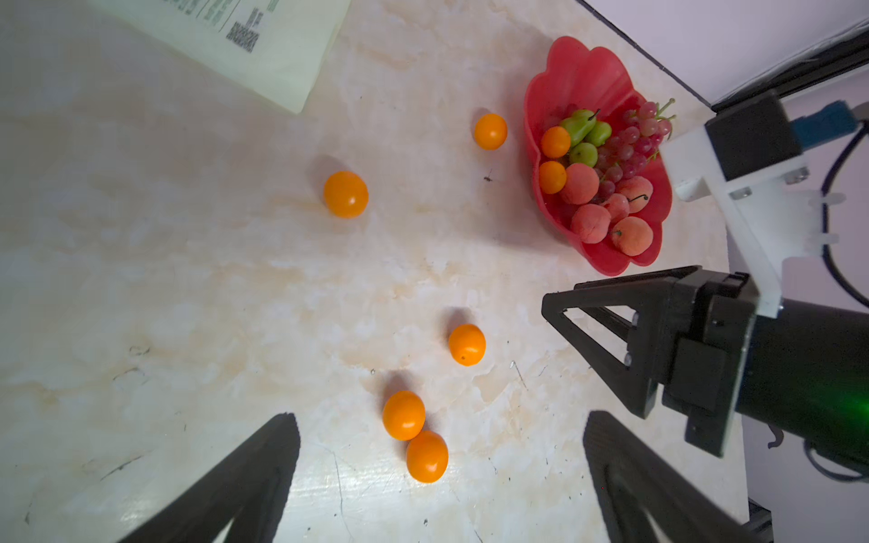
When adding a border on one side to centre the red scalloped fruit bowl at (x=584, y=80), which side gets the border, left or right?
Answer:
right
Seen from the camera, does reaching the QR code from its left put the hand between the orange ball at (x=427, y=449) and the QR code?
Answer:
no
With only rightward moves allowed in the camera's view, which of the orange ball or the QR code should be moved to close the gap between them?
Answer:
the QR code
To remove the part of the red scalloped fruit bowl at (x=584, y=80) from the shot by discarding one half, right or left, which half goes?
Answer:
right
